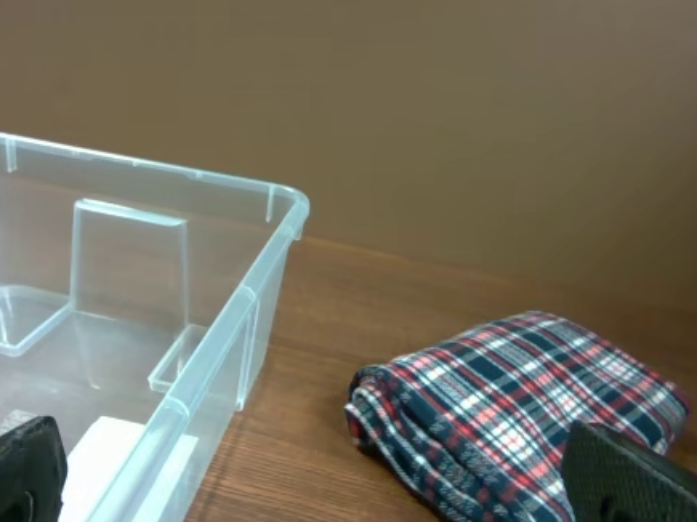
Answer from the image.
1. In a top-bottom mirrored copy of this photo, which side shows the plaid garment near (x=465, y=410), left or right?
Right.
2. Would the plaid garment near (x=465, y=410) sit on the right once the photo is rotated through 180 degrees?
No.
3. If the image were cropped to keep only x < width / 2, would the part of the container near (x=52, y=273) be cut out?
No.
